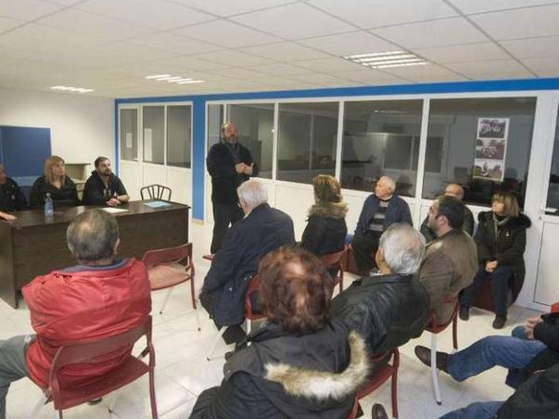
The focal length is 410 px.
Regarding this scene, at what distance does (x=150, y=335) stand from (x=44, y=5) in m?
2.12

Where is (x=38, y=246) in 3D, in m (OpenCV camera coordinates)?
(-2.14, 0.33, 3.80)

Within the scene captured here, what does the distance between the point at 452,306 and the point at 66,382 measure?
2.22 m

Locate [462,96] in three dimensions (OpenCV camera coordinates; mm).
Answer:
(2109, -1297, 4576)

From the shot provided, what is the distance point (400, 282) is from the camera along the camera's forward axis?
1.90 metres

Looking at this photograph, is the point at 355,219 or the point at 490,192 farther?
the point at 355,219

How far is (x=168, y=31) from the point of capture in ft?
10.2

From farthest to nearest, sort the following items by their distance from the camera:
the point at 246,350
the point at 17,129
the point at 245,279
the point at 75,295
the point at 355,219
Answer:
the point at 17,129
the point at 355,219
the point at 245,279
the point at 75,295
the point at 246,350

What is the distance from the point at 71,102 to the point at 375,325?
28.6 ft

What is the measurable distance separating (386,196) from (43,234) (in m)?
3.35

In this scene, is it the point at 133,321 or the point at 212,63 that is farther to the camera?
the point at 212,63

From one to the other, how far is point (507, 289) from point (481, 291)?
0.90ft

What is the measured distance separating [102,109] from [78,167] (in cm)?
135

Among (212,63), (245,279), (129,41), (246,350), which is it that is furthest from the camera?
(212,63)

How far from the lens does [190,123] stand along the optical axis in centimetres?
796

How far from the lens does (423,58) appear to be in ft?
11.4

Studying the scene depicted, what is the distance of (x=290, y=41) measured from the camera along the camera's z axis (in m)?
3.15

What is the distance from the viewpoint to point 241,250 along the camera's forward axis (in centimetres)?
278

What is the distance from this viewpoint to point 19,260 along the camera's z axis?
3.71 m

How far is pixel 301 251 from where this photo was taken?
1542 mm

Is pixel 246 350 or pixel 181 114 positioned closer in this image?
pixel 246 350

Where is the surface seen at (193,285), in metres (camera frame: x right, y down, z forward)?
(-0.76, 0.68, 3.69)

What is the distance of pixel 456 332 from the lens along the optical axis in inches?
128
